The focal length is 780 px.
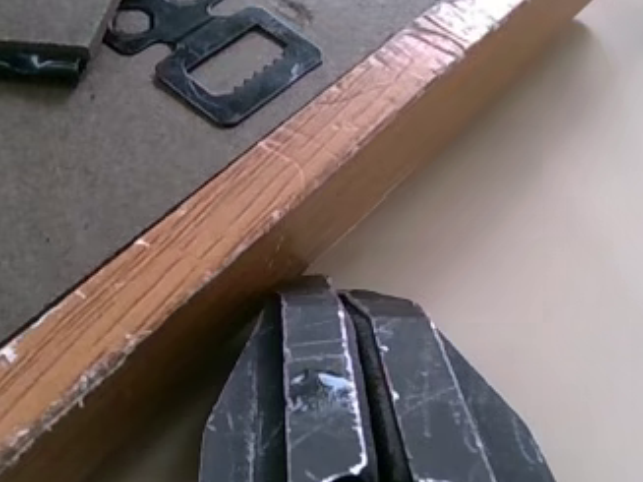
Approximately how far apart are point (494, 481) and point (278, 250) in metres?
0.044

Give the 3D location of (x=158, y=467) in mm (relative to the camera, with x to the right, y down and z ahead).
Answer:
(-21, 29, 96)

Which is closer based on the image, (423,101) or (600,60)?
(423,101)

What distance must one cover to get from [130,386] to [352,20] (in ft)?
0.201

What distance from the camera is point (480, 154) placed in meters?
0.143

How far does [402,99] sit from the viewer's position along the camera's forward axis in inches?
4.13

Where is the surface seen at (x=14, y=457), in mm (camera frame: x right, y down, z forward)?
(-30, 21, 73)

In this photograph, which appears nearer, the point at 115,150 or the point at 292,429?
the point at 292,429

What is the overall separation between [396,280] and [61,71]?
59 millimetres

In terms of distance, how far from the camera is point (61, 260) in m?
0.087

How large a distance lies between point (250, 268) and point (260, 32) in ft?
0.121

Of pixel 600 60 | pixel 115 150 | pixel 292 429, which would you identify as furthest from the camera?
pixel 600 60

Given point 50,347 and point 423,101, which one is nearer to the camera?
point 50,347

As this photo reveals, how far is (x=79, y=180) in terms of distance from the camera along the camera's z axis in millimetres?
95

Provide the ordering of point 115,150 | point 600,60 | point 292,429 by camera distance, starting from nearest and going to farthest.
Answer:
point 292,429 → point 115,150 → point 600,60

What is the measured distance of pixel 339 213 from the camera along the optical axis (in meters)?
0.108

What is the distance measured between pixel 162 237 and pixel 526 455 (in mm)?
47

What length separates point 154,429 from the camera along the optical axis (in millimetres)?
98

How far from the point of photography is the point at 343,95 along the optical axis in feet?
0.344

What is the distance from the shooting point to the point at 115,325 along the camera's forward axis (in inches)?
3.24

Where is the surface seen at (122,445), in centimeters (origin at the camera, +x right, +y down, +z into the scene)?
(-2.5, 2.6, 9.7)

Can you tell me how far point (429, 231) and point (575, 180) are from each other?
0.096 feet

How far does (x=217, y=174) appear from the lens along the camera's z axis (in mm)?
97
